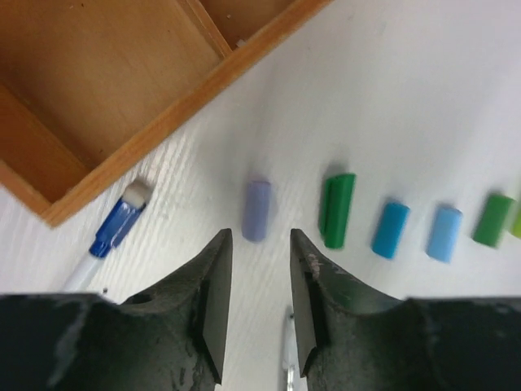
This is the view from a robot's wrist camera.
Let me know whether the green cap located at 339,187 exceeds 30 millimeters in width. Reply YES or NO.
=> NO.
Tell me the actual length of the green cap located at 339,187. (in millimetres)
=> 41 millimeters.
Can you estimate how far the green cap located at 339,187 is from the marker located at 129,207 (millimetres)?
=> 103 millimeters.
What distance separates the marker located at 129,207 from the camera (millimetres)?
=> 148 millimeters.
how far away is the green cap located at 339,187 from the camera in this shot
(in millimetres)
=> 162 millimeters.
